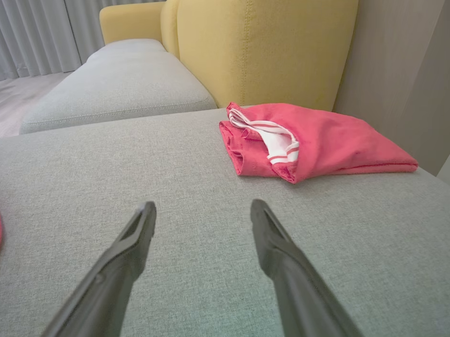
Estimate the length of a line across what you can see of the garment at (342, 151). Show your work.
Physical size ≈ 24.8 cm
Endpoints: (221, 133), (417, 163)
Size in the image = √((417 − 221)² + (163 − 133)²) = 198 px
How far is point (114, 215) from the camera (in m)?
0.223
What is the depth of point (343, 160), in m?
0.259
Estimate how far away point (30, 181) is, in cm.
27.0
